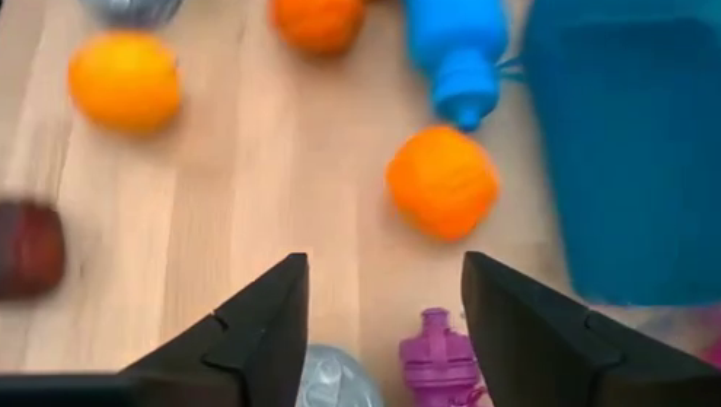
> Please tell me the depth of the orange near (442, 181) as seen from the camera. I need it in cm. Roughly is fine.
29 cm or so.
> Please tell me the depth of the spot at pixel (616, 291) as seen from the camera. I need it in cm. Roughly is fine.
33 cm or so.
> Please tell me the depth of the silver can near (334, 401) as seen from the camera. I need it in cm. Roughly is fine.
29 cm or so.
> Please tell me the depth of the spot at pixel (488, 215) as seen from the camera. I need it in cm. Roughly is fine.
35 cm or so.
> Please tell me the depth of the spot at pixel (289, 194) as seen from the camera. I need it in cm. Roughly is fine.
36 cm or so.
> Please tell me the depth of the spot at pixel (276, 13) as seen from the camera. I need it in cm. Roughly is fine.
36 cm or so.
